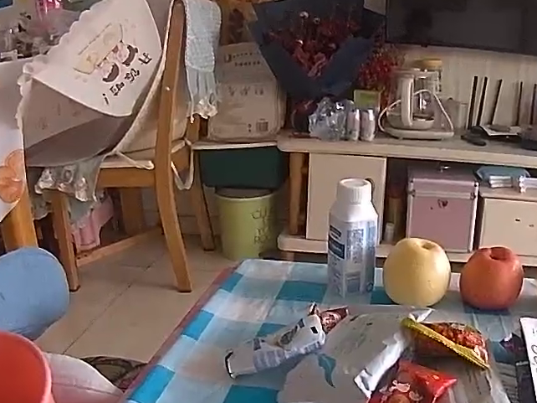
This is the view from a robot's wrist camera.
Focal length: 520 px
Query: In comparison to the red apple, how is the red snack wrapper seen at (409, 396) placed relative to the camera: closer or farther?
Result: closer
Query: In the frame, which way do you look from the red apple to find the red snack wrapper seen at (409, 396): down or up?
Result: down
Query: which way should the red snack wrapper seen at (409, 396) move sideways to be horizontally centered in the image? one word please.
Result: left
Query: Imagine someone sliding the crumpled silver wrapper seen at (273, 346) over to the yellow-red wrapper seen at (445, 337). Right or left, in the image?
Result: right
Query: Seen from the wrist camera, is moving the red snack wrapper seen at (409, 396) toward the red apple a move to the right or to the left?
Result: right
